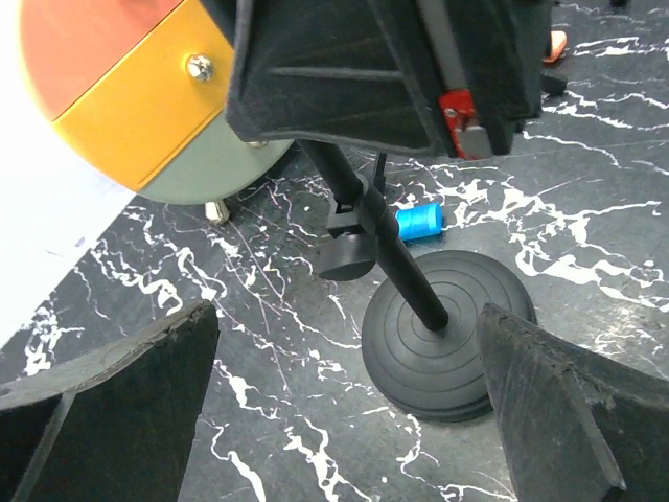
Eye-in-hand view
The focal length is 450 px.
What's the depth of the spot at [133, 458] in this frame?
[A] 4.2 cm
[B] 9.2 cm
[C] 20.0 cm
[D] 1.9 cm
B
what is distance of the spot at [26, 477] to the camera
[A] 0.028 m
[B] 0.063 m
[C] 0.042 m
B
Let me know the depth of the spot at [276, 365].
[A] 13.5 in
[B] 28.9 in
A
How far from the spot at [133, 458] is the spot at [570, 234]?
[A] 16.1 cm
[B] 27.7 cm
B
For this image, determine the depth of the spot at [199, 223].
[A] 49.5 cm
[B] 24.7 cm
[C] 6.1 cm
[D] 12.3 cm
A
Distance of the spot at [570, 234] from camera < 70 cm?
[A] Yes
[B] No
A
